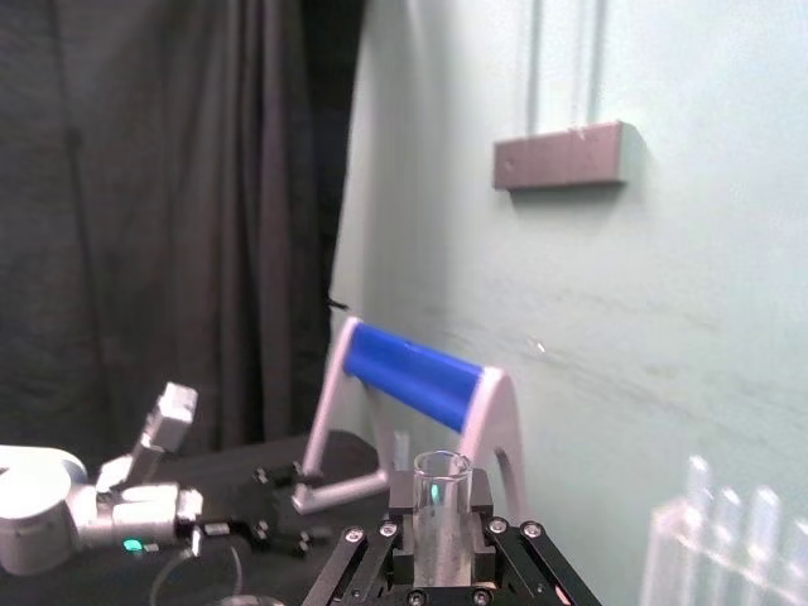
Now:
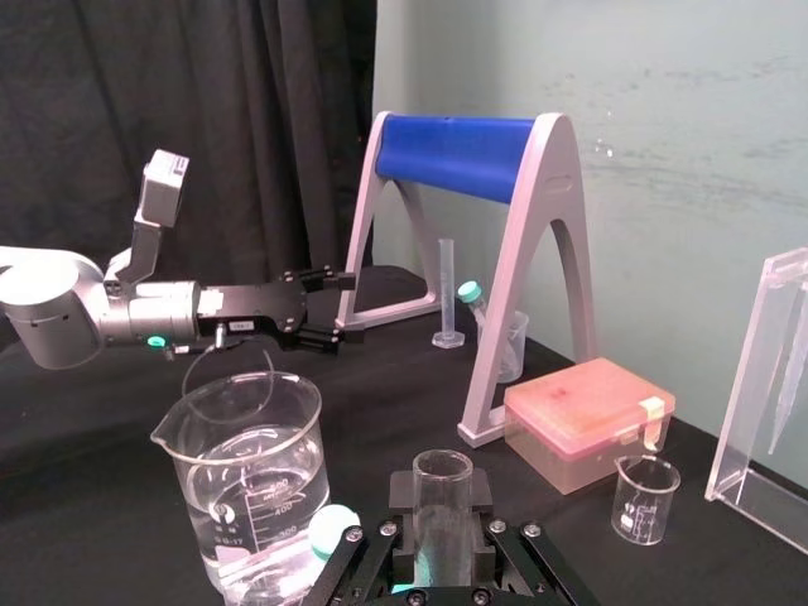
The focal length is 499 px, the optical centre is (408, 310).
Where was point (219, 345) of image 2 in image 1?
[195, 552]
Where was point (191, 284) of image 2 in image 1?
[173, 487]
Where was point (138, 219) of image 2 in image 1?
[145, 443]
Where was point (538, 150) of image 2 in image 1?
[485, 401]
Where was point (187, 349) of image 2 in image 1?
[157, 547]
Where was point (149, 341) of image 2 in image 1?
[125, 544]
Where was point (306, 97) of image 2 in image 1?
[278, 274]
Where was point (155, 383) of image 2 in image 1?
[109, 571]
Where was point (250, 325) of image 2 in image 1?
[225, 528]
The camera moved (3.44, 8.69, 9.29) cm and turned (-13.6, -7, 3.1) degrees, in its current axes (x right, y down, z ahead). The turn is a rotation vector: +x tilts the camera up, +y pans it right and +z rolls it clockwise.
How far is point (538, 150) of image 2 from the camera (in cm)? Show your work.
Match in image 1: (485, 401)
Lens distortion: small
Without the rotation = (485, 401) rotated by (13.6, 7, -3.1) degrees = (549, 276)
Disparity in y = 276 - 150 = 126 px
Pixels from centre = 276 - 310 = -34 px
Depth = (focal length * move down - pixels from centre * move ahead) / disparity = (499 * 8.69 - (-34) * 9.29) / 126 = (4336.31 - (-315.86)) / 126 = 4652.17 / 126 = 36.9 cm
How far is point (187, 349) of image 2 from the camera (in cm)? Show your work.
Match in image 1: (157, 547)
Lens distortion: small
Without the rotation = (157, 547) rotated by (13.6, 7, -3.1) degrees = (254, 416)
Disparity in x = 254 - 187 = 67 px
Pixels from centre = 254 - 408 = -154 px
Depth = (focal length * move right - pixels from centre * move ahead) / disparity = (499 * 3.44 - (-154) * 9.29) / 67 = (1716.56 - (-1430.66)) / 67 = 3147.22 / 67 = 47.0 cm
